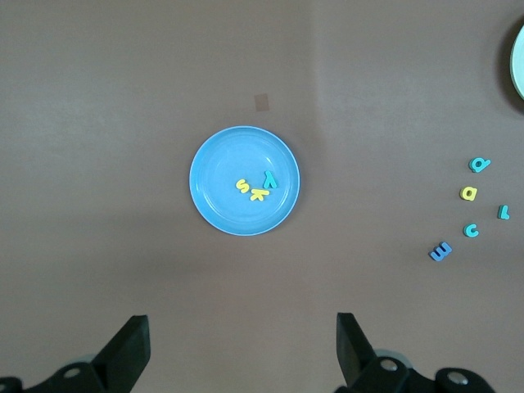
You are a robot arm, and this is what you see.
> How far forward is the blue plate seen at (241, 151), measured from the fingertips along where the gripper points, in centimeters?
42.8
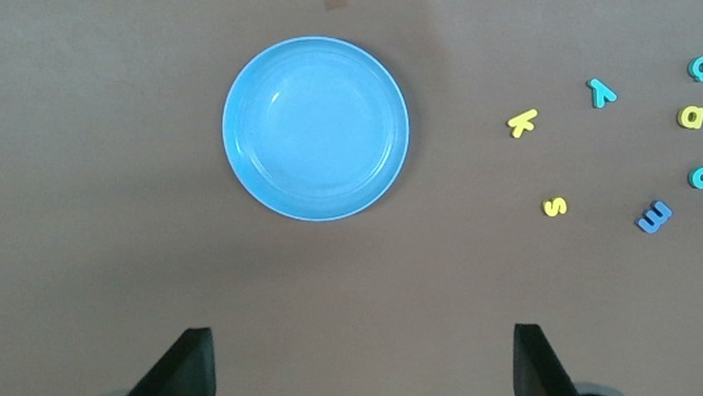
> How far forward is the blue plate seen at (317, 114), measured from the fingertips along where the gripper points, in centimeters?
39.8
